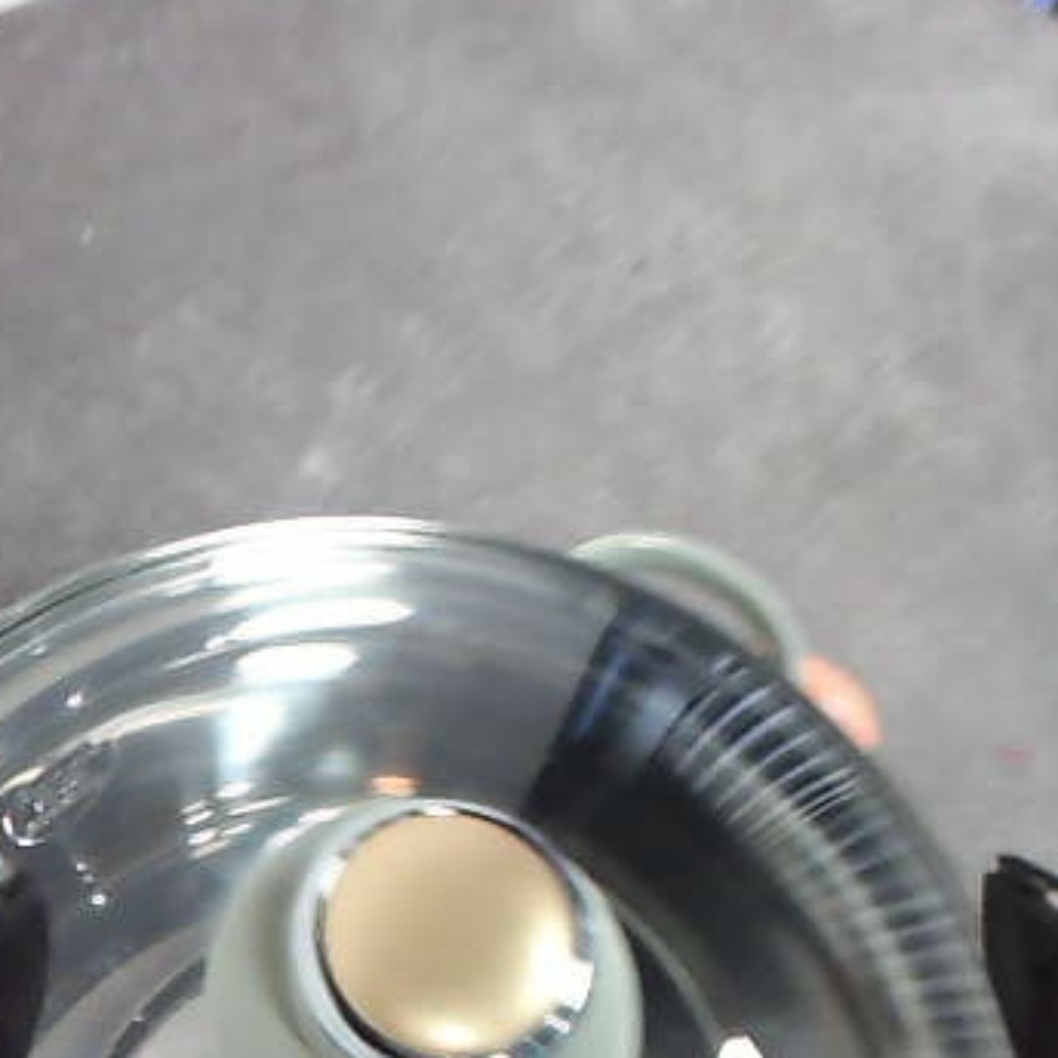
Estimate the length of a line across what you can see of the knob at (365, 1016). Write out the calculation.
Real span ≈ 7.1 cm
Edges: (207, 1016), (641, 1016)
Span in pixels = 641 - 207 = 434 px
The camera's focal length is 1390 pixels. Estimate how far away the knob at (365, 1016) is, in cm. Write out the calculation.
Distance = focal length × real span / span in pixels = 1390 × 7.1 / 434 = 22.7 cm
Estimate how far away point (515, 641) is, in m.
0.329
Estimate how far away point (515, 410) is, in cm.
54.1
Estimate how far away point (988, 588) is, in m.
0.532
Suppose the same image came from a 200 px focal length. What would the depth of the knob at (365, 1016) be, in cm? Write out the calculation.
Distance = focal length × real span / span in pixels = 200 × 7.1 / 434 = 3.3 cm
